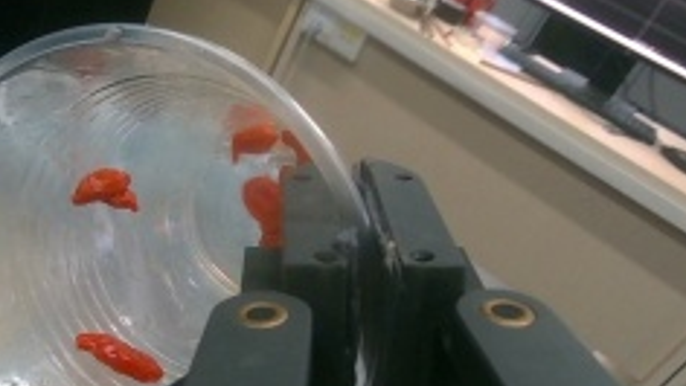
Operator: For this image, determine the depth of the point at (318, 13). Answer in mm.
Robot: 1560 mm.
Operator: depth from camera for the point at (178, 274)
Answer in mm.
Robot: 162 mm.
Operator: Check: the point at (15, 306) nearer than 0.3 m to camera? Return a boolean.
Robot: True
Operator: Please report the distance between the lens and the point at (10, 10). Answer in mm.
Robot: 948 mm.
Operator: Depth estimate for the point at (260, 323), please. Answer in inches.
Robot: 2.8 in.
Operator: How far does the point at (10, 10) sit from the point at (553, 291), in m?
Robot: 1.268 m.
